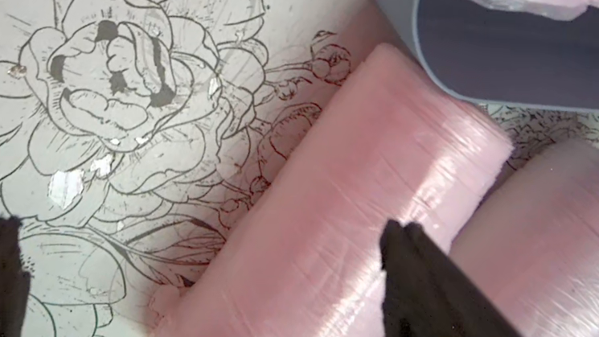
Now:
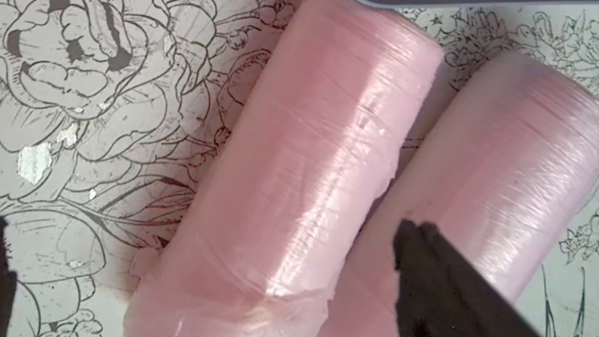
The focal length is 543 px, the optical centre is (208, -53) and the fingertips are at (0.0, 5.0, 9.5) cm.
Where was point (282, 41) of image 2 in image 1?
[335, 102]
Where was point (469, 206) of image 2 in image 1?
[516, 305]
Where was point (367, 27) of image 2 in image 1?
[435, 114]
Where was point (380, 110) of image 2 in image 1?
[437, 205]
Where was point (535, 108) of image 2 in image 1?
out of view
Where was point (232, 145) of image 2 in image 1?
[270, 201]
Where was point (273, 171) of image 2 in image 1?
[313, 248]
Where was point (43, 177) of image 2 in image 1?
[73, 203]
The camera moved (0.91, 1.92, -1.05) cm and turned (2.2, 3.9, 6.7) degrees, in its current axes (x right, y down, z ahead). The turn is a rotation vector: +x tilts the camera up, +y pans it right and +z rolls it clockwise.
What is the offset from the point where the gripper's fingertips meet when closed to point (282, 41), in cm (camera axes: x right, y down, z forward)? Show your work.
In image 1: (335, 102)
Lens distortion: small
Without the rotation = (335, 102) rotated by (-2.2, -3.9, -6.7) degrees = (316, 109)
Parallax in y = 109 − 41 = 68 px
Pixels from centre = 109 − (-53) = 162 px
Depth = (focal length × move down − pixels from centre × move ahead) ÷ parallax = (543 × 1.92 − 162 × (-1.05)) ÷ 68 = (1042.56 − (-170.1)) ÷ 68 = 1212.66 ÷ 68 = 17.8 cm
Right of the camera ≈ 2.4 cm
Down from the camera ≈ 2.9 cm
Offset = (right, down, depth) − fingertips = (2.4, 2.9, 17.8) − (0.0, 5.0, 9.5) = (2.4, -2.1, 8.3) cm
Between the fingers? no
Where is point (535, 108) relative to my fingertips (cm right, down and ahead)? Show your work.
In image 1: out of view, so can't triangulate
Estimated depth ≈ 19.1 cm
Right of the camera ≈ 11.6 cm
Down from the camera ≈ 5.4 cm
Offset = (right, down, depth) − fingertips = (11.6, 5.4, 19.1) − (0.0, 5.0, 9.5) = (11.6, 0.4, 9.6) cm
Between the fingers? no
